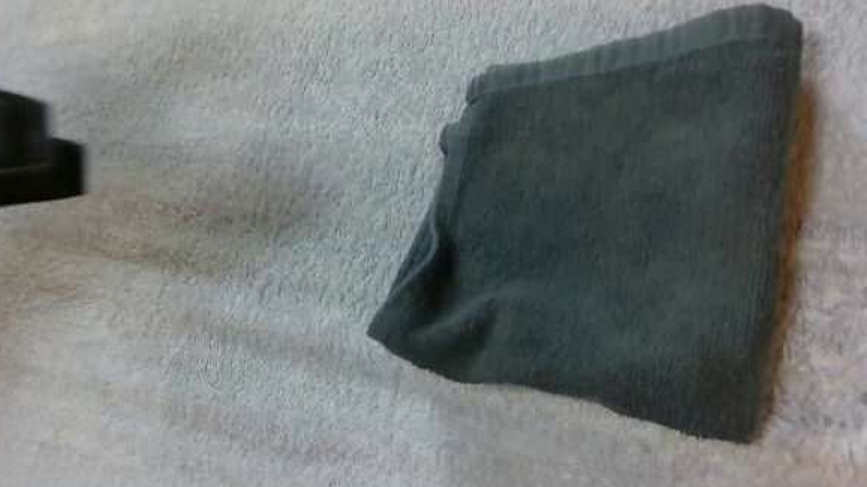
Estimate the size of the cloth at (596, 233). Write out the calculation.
Real span: about 15.0 cm
Opposite edges: (560, 391), (641, 37)
Span in pixels = sqrt((641 - 560)^2 + (391 - 37)^2) = 363 px
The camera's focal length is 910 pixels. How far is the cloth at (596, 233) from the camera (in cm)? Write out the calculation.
Depth = focal length * real span / span in pixels = 910 * 15.0 / 363 = 37.6 cm
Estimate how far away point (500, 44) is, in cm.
42.9
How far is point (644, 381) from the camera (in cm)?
34.4
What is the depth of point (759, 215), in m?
0.339
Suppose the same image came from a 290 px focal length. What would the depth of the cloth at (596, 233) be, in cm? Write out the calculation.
Depth = focal length * real span / span in pixels = 290 * 15.0 / 363 = 12.0 cm
